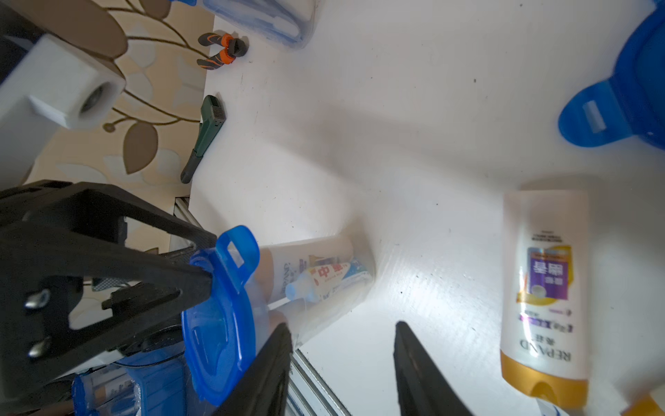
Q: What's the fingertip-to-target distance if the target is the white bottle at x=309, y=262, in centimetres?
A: 9.4 cm
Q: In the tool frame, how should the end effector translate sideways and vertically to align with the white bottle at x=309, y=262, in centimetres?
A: left: 2.4 cm, down: 3.4 cm
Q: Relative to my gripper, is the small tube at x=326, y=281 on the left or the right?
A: left
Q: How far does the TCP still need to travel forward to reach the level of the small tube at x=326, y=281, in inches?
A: 3.1 in
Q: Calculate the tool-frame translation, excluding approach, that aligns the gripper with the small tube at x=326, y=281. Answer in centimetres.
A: left: 1.0 cm, down: 4.7 cm
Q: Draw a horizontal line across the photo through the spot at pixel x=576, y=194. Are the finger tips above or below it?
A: below
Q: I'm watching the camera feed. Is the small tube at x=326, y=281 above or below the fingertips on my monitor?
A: above
